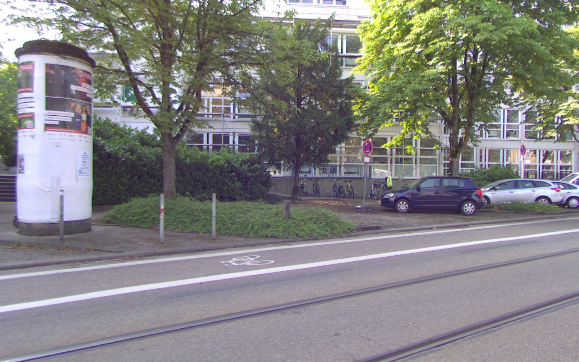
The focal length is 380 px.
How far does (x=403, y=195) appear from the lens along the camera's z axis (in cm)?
1632

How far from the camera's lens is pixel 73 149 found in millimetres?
8734

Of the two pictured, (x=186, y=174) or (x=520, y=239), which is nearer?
(x=520, y=239)

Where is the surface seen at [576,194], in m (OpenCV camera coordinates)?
(15.40, 0.66, 20.93)

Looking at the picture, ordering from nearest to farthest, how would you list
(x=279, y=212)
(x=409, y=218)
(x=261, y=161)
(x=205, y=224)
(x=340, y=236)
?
(x=205, y=224)
(x=340, y=236)
(x=279, y=212)
(x=409, y=218)
(x=261, y=161)

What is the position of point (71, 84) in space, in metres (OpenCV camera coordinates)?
(-5.20, -2.20, 8.75)

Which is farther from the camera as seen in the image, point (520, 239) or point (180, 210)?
point (180, 210)

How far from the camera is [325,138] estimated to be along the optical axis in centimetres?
1760

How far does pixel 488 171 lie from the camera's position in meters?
31.5

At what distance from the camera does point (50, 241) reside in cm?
779

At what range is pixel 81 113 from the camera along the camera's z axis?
28.2ft

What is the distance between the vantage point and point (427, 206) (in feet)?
55.0

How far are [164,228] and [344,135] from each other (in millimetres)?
11004

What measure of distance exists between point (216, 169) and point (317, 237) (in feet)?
25.1

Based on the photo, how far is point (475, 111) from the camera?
730 inches

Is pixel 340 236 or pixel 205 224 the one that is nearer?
pixel 205 224

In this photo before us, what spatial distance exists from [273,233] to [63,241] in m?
4.62

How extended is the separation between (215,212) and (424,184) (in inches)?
380

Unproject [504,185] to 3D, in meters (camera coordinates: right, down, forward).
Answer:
(10.93, 0.23, 19.70)

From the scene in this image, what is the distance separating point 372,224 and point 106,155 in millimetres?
7209

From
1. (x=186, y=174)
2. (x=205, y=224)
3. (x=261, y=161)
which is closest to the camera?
(x=205, y=224)

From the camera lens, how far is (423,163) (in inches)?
1094

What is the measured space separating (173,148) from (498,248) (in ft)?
41.3
